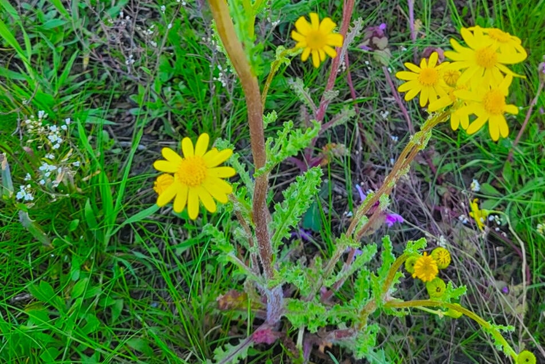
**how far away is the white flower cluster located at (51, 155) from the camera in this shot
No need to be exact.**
33 centimeters

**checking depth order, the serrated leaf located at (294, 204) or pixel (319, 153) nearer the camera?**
The serrated leaf located at (294, 204)

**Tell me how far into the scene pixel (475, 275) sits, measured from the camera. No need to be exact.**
35 centimeters

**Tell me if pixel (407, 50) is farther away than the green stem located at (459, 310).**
Yes

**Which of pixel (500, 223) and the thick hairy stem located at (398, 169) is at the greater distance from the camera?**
Pixel (500, 223)

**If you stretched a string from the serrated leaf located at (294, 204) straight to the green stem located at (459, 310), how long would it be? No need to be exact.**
7 centimeters

